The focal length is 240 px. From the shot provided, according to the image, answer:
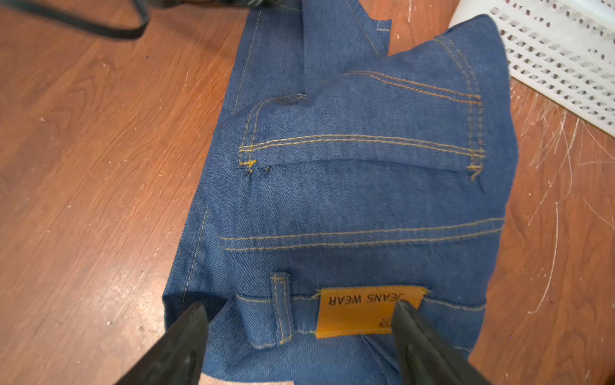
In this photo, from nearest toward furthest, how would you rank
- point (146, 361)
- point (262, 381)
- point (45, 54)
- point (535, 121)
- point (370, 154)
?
point (146, 361)
point (370, 154)
point (262, 381)
point (45, 54)
point (535, 121)

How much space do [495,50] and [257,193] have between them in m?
0.18

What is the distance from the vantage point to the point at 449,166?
0.15 m

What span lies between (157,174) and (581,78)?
0.41m

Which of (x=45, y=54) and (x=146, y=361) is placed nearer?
(x=146, y=361)

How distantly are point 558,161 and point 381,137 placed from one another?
273 millimetres

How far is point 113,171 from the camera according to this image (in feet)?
0.70

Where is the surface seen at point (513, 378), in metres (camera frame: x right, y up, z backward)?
(0.189, -0.159, -0.232)

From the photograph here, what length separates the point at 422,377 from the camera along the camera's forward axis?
0.268ft

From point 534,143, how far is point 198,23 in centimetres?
39.5

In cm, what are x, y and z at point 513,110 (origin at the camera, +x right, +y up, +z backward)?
(23.8, 9.0, -27.7)

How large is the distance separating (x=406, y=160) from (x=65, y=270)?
0.28 m

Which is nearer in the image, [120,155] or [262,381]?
[262,381]

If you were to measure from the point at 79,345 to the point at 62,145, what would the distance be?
0.535 ft

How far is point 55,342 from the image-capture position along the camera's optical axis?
0.19 m

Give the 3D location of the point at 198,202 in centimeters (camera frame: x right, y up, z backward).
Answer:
(-10.0, -0.8, -21.5)

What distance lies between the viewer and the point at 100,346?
0.638ft

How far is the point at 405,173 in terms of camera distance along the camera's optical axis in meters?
0.14

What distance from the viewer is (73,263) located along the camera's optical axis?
0.20 m

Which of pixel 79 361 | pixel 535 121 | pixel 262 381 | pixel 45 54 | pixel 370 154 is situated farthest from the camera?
pixel 535 121

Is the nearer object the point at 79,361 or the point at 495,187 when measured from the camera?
the point at 495,187

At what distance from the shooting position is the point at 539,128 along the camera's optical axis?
27.7 centimetres

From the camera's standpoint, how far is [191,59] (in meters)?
0.24
